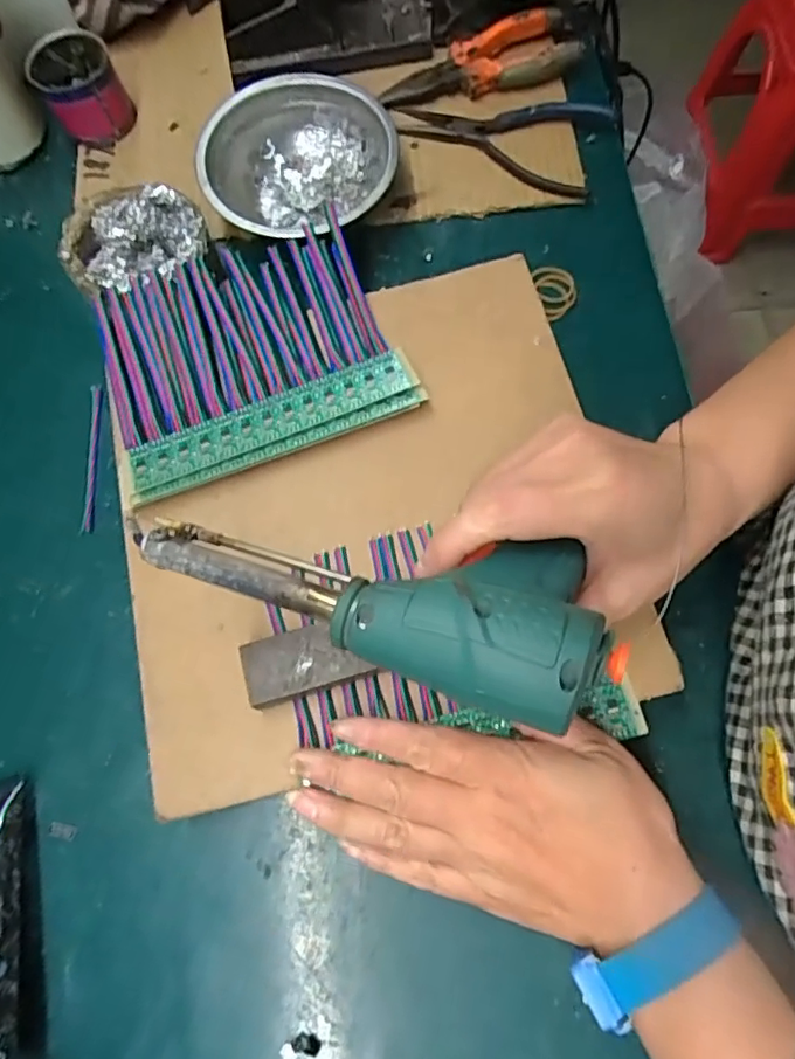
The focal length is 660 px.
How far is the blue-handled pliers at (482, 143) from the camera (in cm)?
45.9
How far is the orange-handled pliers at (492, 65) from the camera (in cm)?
47.2
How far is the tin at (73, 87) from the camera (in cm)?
46.2
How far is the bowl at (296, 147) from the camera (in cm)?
43.5
